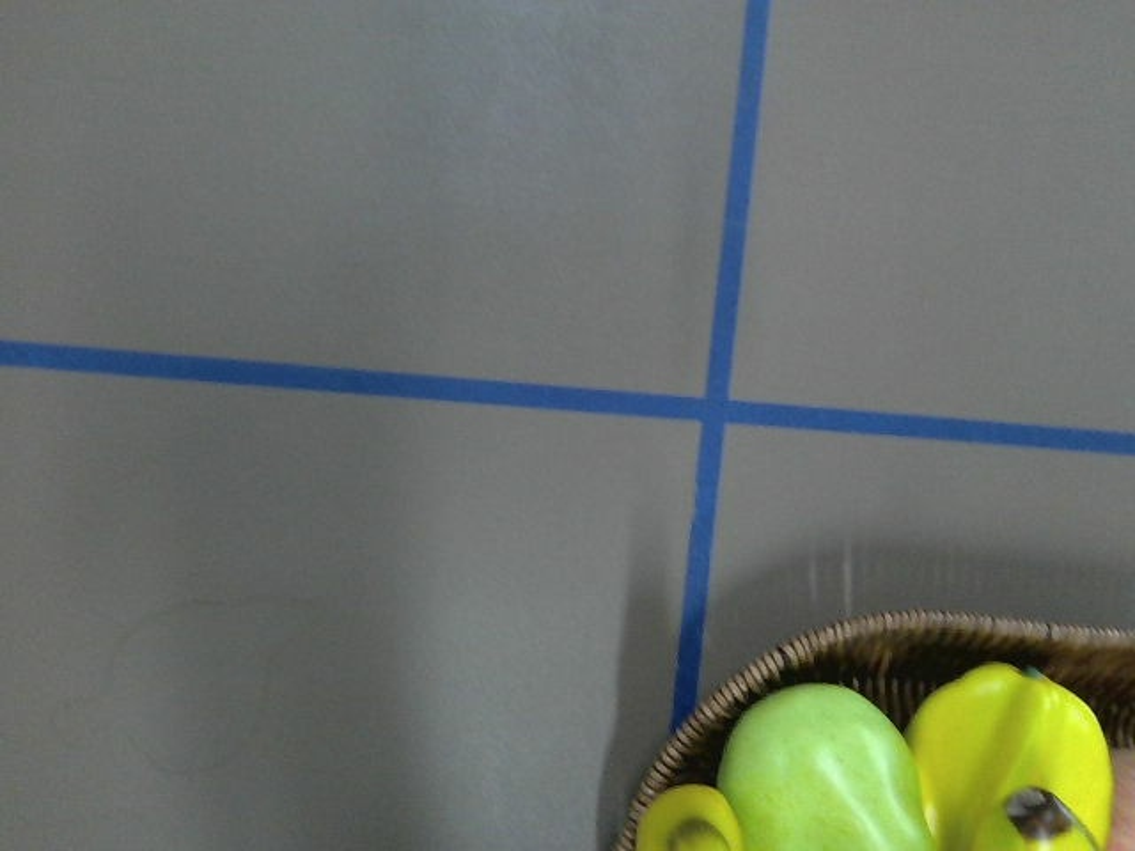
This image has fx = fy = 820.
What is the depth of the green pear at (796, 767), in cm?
28.6
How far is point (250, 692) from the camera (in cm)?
32.7
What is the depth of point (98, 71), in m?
0.319
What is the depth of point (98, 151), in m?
0.319
